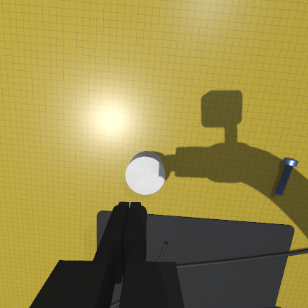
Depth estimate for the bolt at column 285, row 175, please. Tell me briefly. 25 cm, roughly.
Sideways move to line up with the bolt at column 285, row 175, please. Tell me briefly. That's 20 cm right.
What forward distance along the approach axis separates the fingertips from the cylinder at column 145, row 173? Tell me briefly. Roughly 11 cm ahead of the tips.
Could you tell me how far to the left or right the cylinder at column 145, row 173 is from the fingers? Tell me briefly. About 1 cm right, I think.
